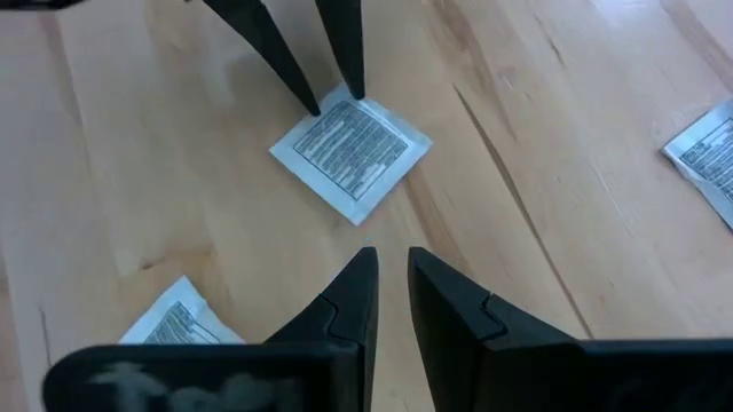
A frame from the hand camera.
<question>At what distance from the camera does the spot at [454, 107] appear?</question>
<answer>17.9 cm</answer>
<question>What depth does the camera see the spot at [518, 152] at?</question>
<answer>17.2 cm</answer>
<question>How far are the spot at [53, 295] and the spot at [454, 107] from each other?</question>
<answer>19.7 cm</answer>
